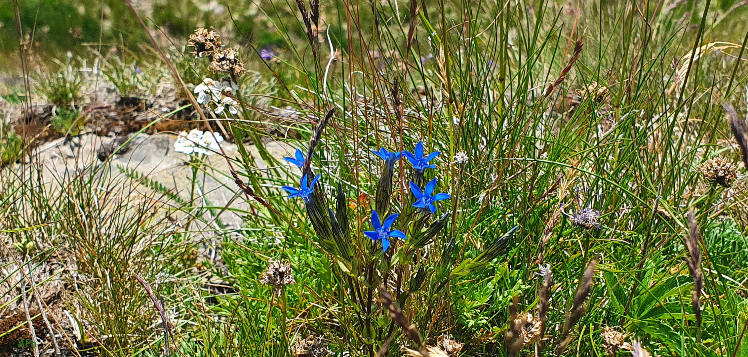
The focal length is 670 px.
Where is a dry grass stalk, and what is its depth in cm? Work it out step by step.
Location: (695, 265)
Opposite edges: (692, 210), (699, 326)
Size in pixels = sqrt((699 - 692)**2 + (326 - 210)**2) = 116 px
Actual size ~ 4.0 cm
Depth = focal length * actual size / size in pixels = 670 * 4.0 / 116 = 23.1 cm
